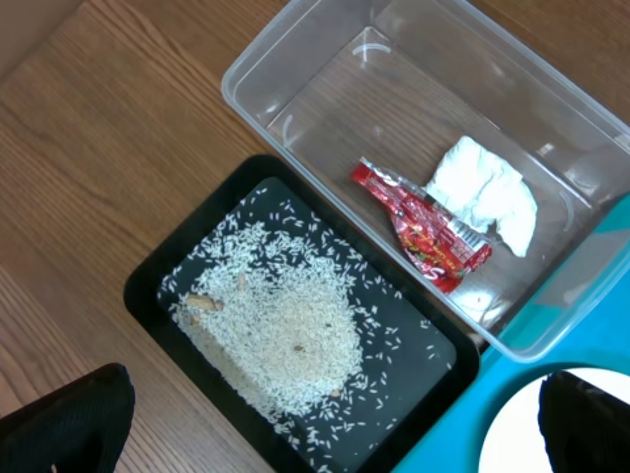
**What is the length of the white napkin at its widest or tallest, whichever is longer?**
Around 0.098 m.

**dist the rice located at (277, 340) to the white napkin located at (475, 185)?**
Around 0.227 m.

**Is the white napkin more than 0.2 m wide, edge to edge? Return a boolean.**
False

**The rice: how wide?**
Around 0.189 m.

